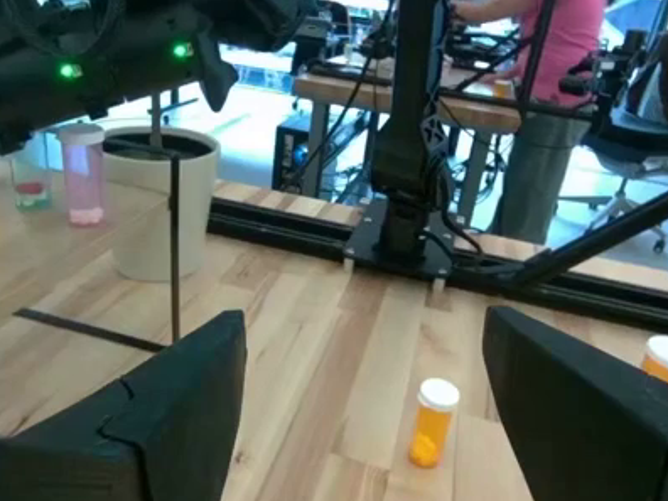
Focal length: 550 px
distance from camera to the orange bottle at 437,420? (in centimetres)
37.9 cm or so.
What's the depth of point 113,231 in this frame? (in centimetres)
Estimated at 34.1 cm.
Find the distance between point 621,61 and the camera. (in centimetres)
168.7 cm or so.
hey which is further back, point 210,474 or point 88,26
Point 88,26 lies farther out.
the depth at point 85,483? (in centimetres)
That's 4.8 cm.
What distance is point 257,250 from the camera at? (in centimetres)
Maybe 67.3 cm.
